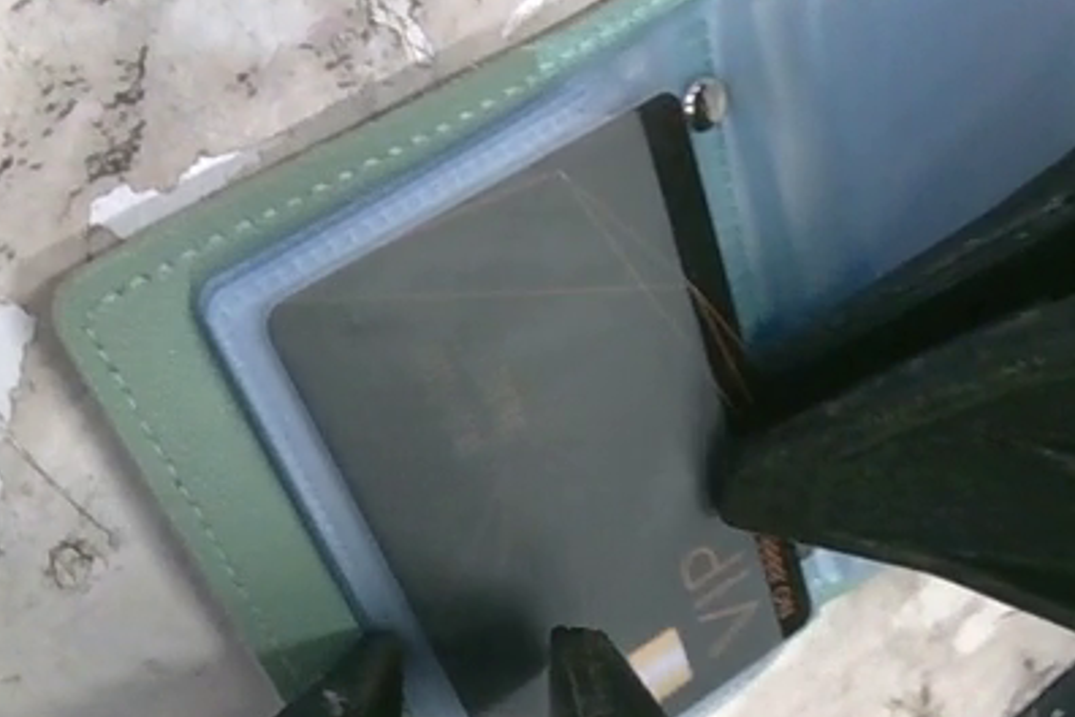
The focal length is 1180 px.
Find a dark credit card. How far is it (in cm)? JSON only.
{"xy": [508, 348], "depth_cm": 13.9}
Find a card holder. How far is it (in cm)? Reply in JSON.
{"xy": [899, 17], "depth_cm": 15.1}
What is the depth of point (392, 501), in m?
0.139
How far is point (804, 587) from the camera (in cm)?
18.0
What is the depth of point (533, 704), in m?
0.162
